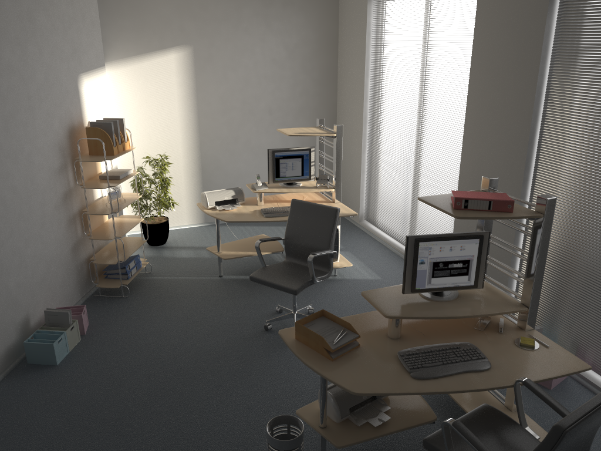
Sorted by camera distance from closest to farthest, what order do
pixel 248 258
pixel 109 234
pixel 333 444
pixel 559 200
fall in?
1. pixel 333 444
2. pixel 559 200
3. pixel 109 234
4. pixel 248 258

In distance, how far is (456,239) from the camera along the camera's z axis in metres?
3.07

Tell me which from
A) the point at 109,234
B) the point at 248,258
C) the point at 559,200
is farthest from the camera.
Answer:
the point at 248,258

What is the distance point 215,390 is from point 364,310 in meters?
1.70

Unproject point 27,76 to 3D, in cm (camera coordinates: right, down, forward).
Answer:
(-216, -118, 412)

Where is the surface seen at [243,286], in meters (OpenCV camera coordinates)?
(-0.58, 0.63, 5.35)

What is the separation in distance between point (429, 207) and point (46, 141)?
12.3 feet

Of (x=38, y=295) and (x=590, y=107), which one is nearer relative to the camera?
(x=590, y=107)

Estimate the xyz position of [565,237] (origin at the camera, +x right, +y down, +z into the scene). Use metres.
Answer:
(2.00, 0.09, 3.93)

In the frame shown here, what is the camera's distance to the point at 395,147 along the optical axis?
19.9ft

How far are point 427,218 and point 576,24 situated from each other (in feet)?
8.11

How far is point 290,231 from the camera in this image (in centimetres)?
463

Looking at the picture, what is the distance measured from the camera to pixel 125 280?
5175mm

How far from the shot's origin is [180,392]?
3.75 m

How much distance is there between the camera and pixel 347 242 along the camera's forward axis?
6.50 m

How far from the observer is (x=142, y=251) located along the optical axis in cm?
626

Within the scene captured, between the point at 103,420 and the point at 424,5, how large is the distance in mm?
4840

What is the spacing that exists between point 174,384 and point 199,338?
0.63m

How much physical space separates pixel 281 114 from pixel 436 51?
8.23ft

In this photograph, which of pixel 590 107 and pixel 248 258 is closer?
pixel 590 107

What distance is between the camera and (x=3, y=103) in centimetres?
385

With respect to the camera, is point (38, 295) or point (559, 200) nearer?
point (559, 200)

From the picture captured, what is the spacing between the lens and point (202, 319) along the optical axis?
186 inches
